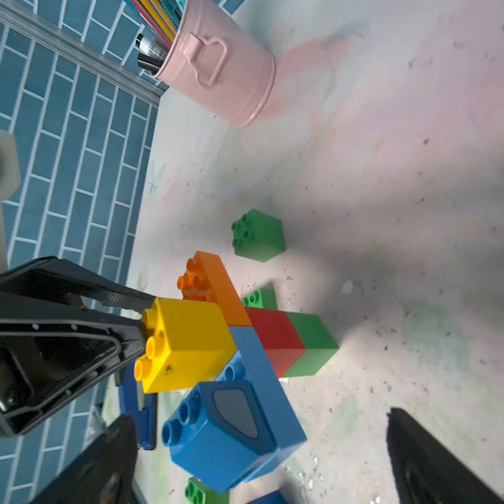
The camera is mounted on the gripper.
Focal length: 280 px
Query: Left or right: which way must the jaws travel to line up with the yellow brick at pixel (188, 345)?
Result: left
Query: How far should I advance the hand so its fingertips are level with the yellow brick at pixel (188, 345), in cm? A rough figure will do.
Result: 4 cm
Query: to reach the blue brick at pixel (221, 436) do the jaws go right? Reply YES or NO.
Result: NO
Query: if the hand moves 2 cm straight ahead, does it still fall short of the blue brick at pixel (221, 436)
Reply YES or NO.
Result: NO
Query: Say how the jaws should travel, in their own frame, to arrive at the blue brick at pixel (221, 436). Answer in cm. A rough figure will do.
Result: 1 cm to the left, 2 cm down, 1 cm forward
